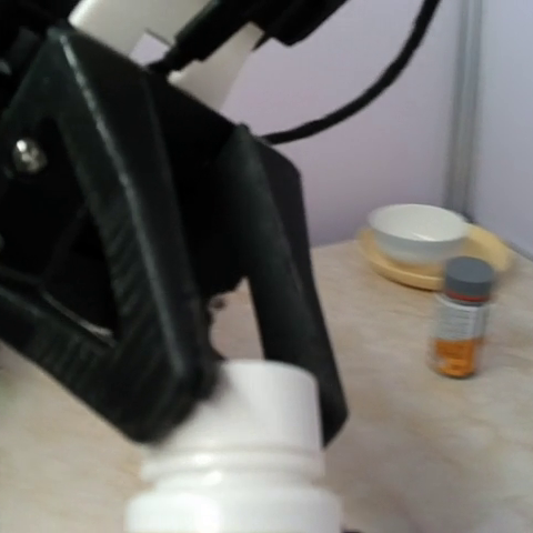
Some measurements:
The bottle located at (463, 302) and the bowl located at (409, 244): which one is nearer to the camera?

The bottle is nearer the lens.

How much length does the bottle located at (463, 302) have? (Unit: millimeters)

Probably 115 millimeters.

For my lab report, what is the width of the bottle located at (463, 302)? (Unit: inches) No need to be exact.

Approximately 2 inches.

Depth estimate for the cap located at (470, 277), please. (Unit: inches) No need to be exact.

19 inches, roughly.

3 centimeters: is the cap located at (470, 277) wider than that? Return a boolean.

True

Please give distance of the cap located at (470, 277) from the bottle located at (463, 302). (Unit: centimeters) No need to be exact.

~2 centimeters

